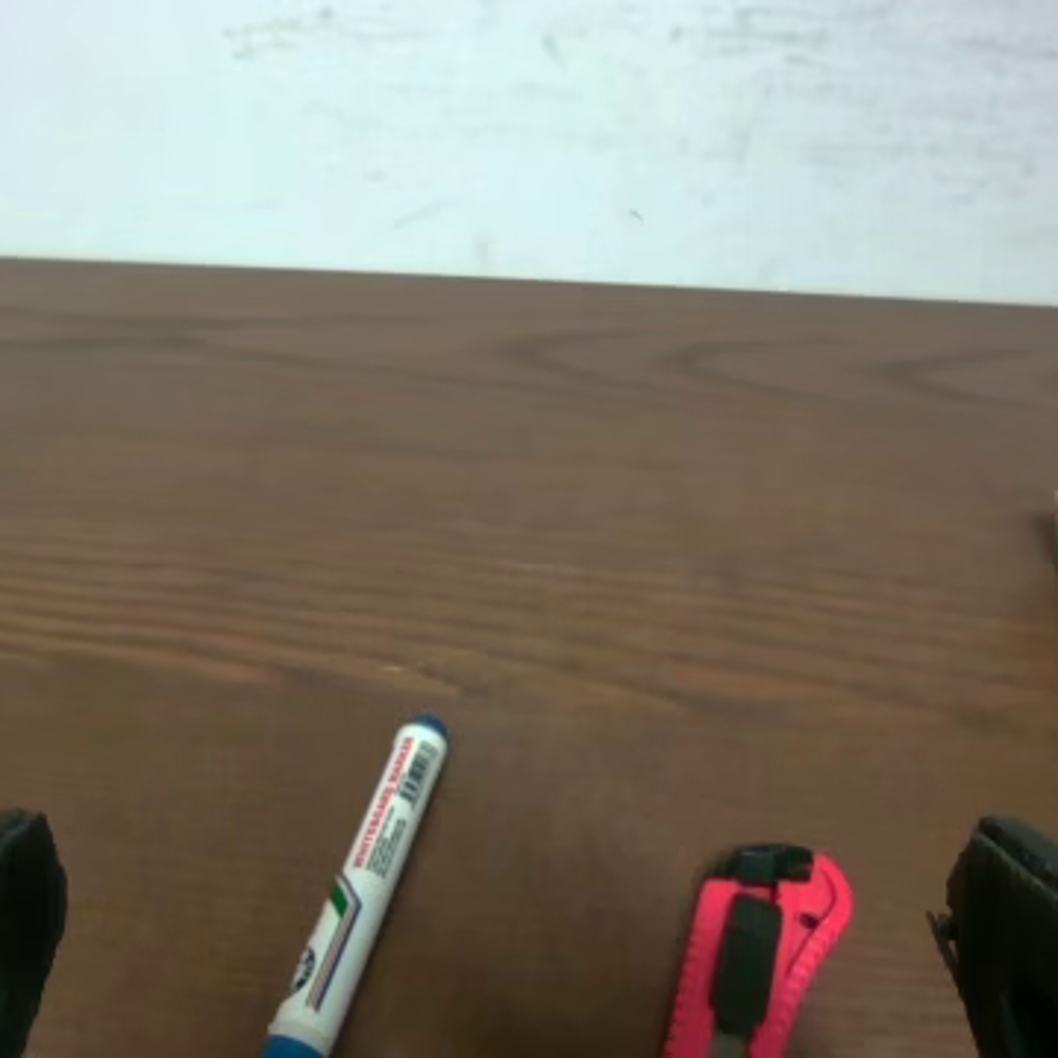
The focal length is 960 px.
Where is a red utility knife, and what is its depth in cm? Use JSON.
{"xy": [771, 921], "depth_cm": 23.7}
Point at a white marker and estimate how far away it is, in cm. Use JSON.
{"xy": [342, 950], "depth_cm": 22.8}
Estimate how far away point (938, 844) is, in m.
0.270
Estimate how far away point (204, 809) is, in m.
0.277
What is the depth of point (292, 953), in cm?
24.3
